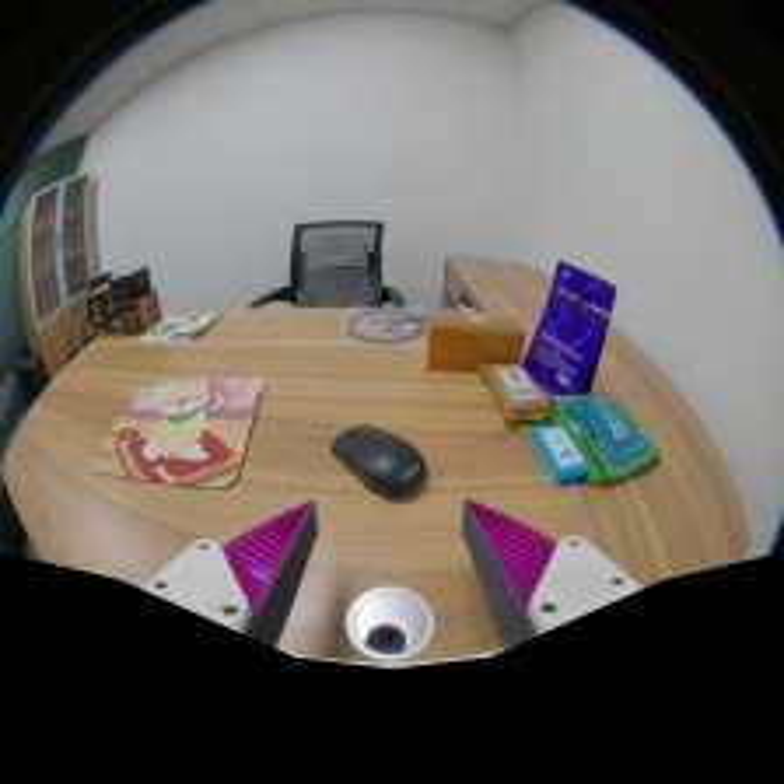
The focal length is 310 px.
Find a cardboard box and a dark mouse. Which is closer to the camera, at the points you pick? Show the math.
Cardboard box: pixel (456, 341), depth ≈ 45.0 cm
Dark mouse: pixel (383, 460), depth ≈ 29.1 cm
Depths: 29.1 < 45.0
Closer: dark mouse
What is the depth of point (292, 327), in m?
0.600
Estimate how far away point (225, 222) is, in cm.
147.0
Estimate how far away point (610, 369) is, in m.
0.520
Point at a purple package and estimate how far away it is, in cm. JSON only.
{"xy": [565, 351], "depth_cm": 40.9}
